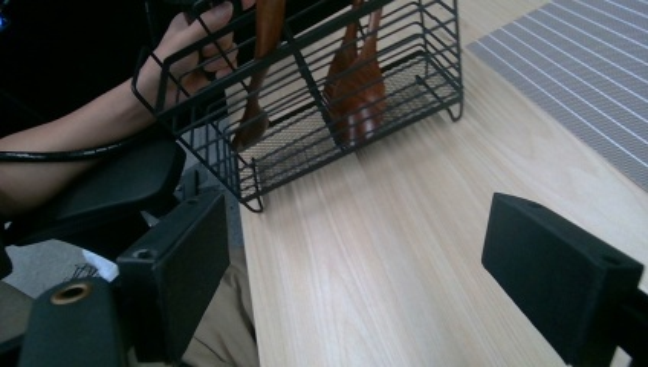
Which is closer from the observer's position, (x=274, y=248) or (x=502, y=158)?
(x=502, y=158)

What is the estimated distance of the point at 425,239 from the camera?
0.768 ft

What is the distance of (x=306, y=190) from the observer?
302 mm

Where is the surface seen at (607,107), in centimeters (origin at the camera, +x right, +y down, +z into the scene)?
(20.4, -5.4, 23.7)

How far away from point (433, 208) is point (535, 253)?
0.169 meters

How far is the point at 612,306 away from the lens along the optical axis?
0.064m

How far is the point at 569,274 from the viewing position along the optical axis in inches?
2.72

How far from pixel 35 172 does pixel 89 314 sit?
0.403 meters

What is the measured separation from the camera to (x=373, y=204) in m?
0.267

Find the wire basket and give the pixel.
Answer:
(321, 115)

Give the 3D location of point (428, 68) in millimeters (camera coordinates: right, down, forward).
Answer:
(106, -116, 334)

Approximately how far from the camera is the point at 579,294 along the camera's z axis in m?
0.067

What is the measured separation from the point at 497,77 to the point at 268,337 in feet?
0.940

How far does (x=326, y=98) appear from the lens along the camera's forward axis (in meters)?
0.275

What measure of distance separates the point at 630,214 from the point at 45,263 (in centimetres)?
198.1

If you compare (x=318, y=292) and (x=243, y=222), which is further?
(x=243, y=222)

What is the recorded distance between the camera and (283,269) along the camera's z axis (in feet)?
0.865

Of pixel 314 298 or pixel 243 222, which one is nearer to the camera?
pixel 314 298
